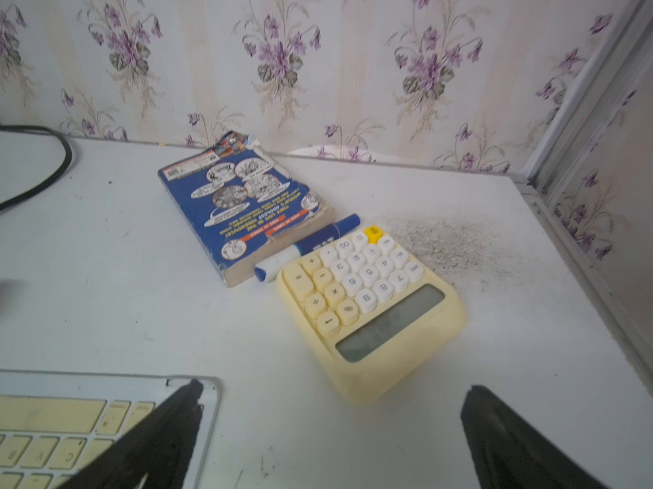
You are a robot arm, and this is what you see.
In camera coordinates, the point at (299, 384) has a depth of 0.204 meters.
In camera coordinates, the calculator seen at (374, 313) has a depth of 0.223 meters.
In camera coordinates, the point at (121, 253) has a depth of 0.289 meters.
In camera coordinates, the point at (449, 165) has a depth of 0.478 meters.
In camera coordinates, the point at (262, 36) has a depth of 0.401 meters.
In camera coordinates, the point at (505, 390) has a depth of 0.207 meters.
